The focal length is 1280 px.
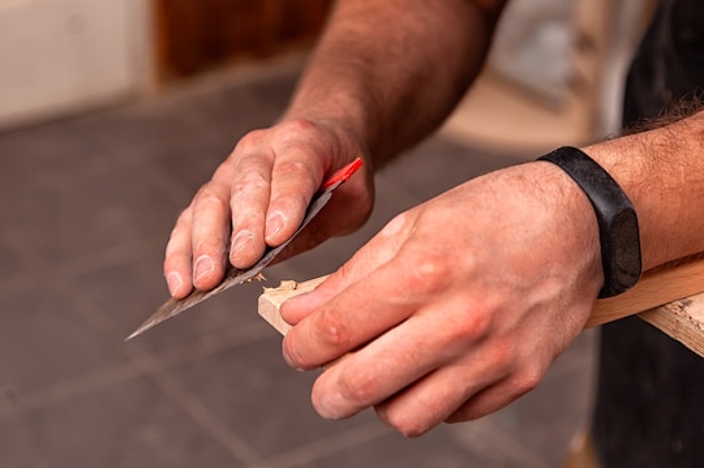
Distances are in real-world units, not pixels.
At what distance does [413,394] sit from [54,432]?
5.35ft

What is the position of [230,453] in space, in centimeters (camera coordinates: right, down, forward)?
(-22, 40, 233)

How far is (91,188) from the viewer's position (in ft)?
10.0

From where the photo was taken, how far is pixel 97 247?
2.85 m

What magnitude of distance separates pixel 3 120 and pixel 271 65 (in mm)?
802

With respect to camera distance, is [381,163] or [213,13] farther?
[213,13]

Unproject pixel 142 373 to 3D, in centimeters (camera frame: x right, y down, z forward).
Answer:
(-41, 27, 250)

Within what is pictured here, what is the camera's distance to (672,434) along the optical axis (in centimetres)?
129

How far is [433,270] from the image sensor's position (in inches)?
32.1

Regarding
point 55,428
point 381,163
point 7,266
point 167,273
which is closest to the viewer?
point 167,273

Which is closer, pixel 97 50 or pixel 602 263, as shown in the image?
pixel 602 263

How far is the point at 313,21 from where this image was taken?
12.3ft

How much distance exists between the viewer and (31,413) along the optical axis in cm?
238

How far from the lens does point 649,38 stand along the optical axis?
1.37m

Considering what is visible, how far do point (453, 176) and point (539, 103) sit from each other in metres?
0.48

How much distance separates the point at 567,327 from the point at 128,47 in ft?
9.02

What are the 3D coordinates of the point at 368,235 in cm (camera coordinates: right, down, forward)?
(4, 0, 284)

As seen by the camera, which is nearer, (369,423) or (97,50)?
(369,423)

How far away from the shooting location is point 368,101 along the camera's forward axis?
1253mm

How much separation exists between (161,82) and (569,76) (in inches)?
43.6

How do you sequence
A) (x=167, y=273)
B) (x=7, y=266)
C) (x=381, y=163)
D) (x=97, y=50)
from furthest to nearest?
(x=97, y=50) > (x=7, y=266) > (x=381, y=163) > (x=167, y=273)

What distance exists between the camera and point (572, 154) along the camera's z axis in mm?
885

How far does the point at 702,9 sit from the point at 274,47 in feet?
8.36
